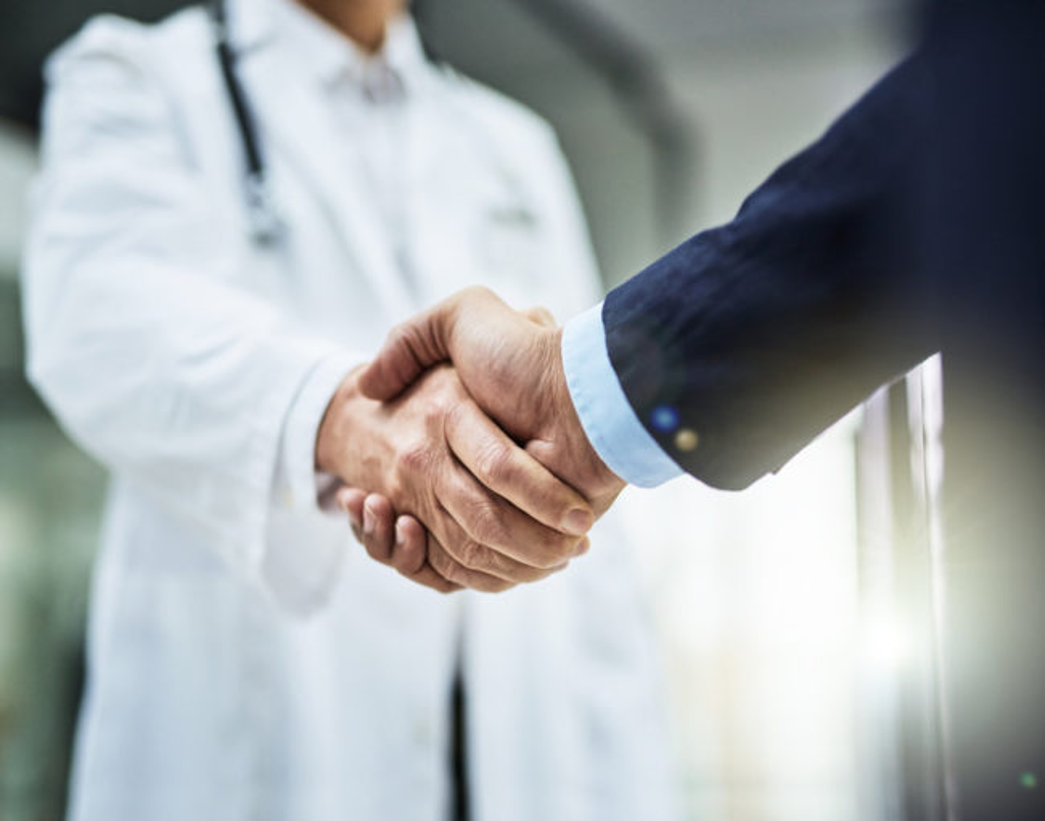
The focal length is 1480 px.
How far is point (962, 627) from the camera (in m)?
0.606
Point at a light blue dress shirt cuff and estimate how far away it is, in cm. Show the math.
Position in the image: (610, 407)
Edge pixels: (569, 322), (648, 486)
Apparent span = √((648 - 569)² + (486 - 322)²) = 182 px
True span ≈ 9.5 cm
Depth = focal length · true span / apparent span = 1480 · 9.5 / 182 = 77.3 cm
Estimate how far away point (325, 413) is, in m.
0.889
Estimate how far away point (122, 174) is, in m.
1.014
